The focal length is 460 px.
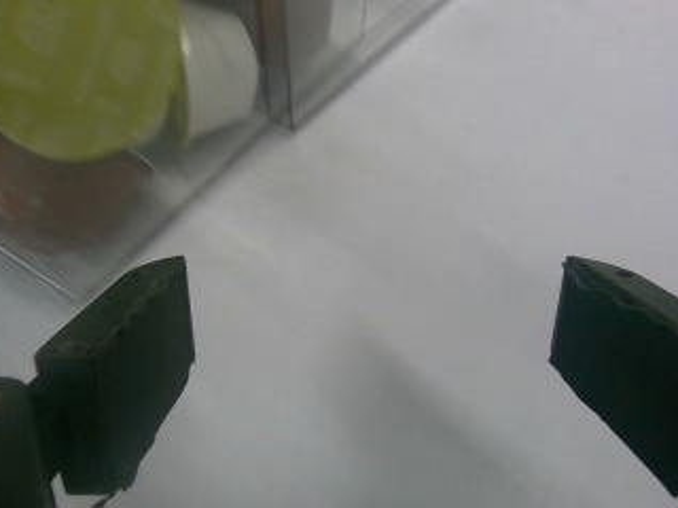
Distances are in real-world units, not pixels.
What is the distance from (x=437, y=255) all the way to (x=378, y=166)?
0.045 meters

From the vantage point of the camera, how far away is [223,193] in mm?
175

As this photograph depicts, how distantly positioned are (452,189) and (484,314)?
5.2cm

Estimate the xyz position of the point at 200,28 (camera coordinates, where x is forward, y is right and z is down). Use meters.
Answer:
(0.135, -0.041, -0.067)

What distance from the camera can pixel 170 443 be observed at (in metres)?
0.132

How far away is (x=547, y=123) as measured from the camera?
0.199m

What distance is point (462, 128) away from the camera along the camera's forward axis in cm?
19.5

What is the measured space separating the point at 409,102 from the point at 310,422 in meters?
0.139

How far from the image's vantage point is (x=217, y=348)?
0.146 metres

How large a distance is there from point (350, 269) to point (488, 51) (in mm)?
136

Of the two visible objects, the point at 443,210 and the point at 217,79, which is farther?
the point at 443,210

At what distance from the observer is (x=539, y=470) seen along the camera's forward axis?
132mm

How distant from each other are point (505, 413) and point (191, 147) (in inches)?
5.29

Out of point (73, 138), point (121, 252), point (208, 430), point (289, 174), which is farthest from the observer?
point (289, 174)

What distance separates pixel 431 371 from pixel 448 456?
0.025 m

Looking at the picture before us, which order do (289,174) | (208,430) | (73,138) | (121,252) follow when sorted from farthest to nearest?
(289,174)
(121,252)
(208,430)
(73,138)

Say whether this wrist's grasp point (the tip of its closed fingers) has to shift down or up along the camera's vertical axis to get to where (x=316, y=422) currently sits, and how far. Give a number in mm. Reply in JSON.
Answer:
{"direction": "down", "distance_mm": 43}

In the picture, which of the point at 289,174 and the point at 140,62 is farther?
the point at 289,174

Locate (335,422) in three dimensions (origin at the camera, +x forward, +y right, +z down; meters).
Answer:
(0.136, -0.001, 0.050)

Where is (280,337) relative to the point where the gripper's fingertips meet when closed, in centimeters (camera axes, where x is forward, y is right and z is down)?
(3.6, -2.6, 2.1)

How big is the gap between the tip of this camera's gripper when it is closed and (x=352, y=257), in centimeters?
5.1

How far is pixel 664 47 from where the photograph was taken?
8.91 inches

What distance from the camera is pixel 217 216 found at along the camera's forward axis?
169 mm

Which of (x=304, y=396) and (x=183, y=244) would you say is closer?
(x=304, y=396)

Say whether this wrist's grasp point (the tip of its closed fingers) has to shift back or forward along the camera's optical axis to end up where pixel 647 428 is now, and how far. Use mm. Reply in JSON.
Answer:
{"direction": "back", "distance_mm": 38}

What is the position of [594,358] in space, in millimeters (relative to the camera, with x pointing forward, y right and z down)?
(84, 47, 19)

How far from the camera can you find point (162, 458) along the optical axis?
0.130m
